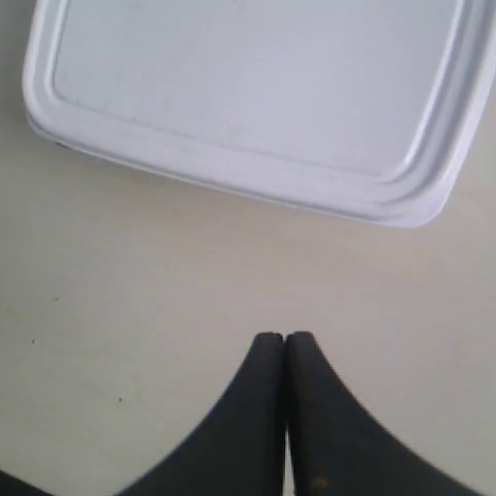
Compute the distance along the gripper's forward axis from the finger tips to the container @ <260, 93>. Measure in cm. I'd say 11.2 cm.
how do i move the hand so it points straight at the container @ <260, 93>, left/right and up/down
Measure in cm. I'd say 0.7 cm left and 5.3 cm up.
